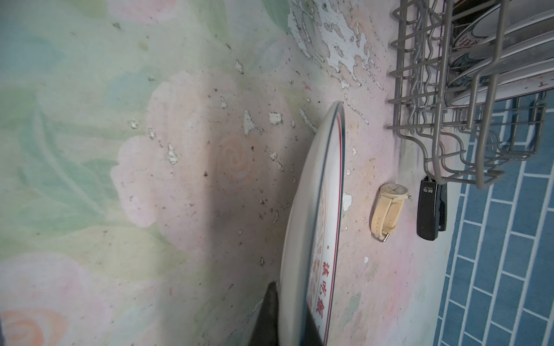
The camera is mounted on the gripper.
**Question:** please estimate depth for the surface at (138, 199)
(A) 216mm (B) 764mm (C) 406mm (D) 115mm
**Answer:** (D) 115mm

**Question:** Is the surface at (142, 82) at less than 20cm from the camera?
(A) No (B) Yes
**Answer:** (B) Yes

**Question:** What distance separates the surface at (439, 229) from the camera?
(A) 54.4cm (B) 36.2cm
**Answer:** (B) 36.2cm

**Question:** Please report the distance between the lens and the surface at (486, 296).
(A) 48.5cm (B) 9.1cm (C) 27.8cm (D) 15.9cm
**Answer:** (A) 48.5cm

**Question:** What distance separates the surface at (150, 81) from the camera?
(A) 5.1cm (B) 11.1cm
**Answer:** (B) 11.1cm

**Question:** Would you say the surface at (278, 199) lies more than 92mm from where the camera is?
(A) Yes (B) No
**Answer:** (A) Yes

